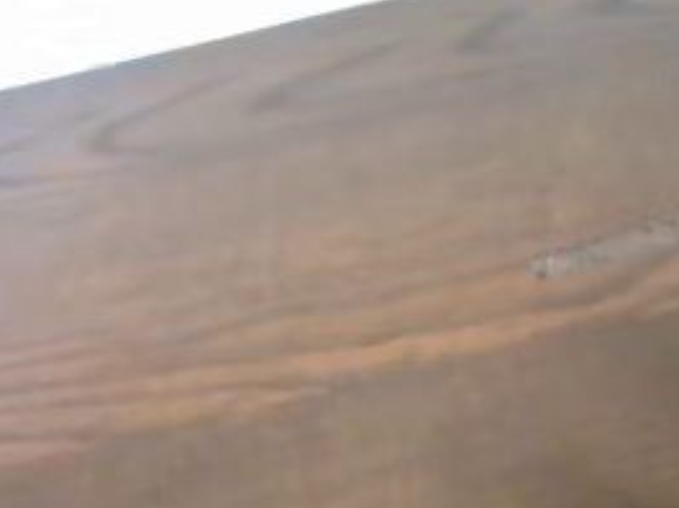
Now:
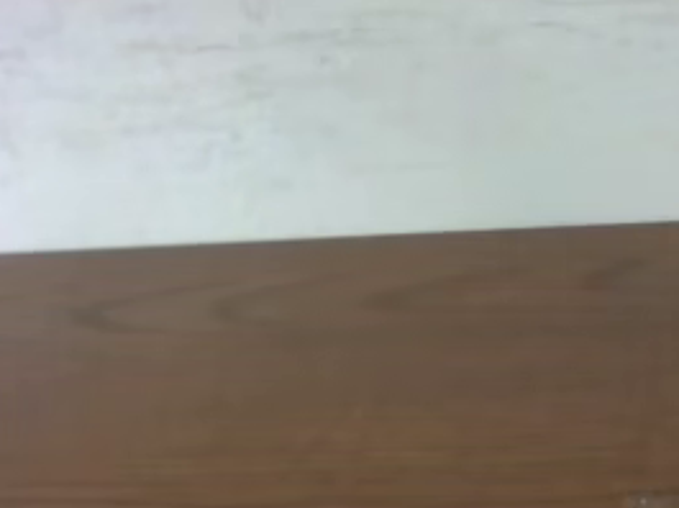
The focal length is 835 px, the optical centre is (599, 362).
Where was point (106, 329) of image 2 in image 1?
out of view
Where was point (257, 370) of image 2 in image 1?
[158, 202]
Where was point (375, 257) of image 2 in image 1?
[243, 57]
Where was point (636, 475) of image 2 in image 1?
[540, 238]
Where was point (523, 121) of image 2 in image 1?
out of view
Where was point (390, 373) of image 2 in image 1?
[290, 180]
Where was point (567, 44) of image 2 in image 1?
out of view
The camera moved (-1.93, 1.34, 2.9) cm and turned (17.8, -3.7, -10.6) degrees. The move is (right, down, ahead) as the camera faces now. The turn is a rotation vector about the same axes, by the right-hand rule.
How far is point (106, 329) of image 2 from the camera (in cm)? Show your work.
Same point in image 1: out of view, so can't triangulate
Depth ≈ 51.2 cm
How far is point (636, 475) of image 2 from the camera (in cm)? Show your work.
Same point in image 1: (540, 238)
Lens distortion: small
With the camera's turn undone = (540, 238) rotated by (-17.8, 3.7, 10.6) degrees = (594, 494)
Shift in x = 594 - 636 = -42 px
Pixels from centre = 594 - 599 = -5 px
Depth = (focal length · move right - pixels from centre · move ahead) / shift = (835 · (-1.93) - (-5) · 2.9) / (-42) = (-1611.55 - (-14.5)) / (-42) = -1597.05 / (-42) = 38.0 cm
